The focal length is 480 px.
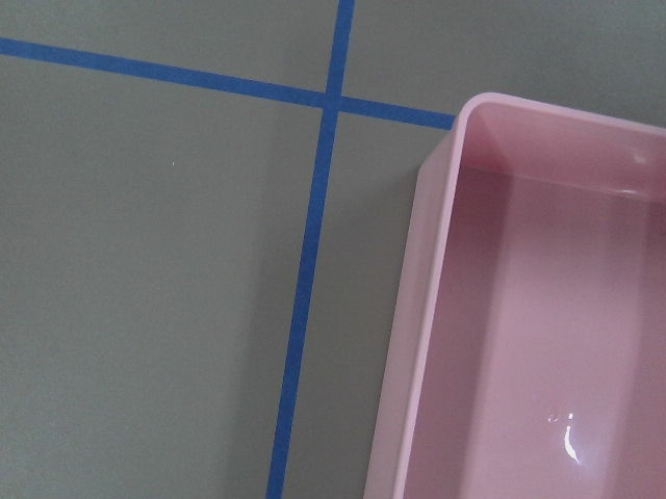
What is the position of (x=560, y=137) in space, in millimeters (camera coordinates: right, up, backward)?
(109, 55, -233)

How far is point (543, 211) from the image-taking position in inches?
12.32

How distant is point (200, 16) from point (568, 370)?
32.4 centimetres

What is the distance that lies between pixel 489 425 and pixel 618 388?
9.1cm

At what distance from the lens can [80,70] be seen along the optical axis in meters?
0.290

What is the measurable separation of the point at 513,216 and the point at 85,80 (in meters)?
0.278

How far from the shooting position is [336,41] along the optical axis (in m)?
0.302

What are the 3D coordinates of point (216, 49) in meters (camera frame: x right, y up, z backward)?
(-0.071, 0.124, -0.296)

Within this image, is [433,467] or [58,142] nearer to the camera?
[58,142]

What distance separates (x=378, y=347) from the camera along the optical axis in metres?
0.309

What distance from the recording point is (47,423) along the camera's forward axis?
0.292 metres

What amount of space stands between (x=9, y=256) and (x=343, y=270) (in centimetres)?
20.1

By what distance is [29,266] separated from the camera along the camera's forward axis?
0.951 ft

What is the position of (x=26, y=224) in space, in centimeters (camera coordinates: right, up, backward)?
(-18.4, 1.7, -28.9)

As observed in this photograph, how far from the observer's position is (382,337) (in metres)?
0.309

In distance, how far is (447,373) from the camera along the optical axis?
0.310m

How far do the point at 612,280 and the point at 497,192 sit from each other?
3.79 inches

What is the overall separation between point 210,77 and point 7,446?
0.256 metres

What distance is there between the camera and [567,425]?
31.7 cm
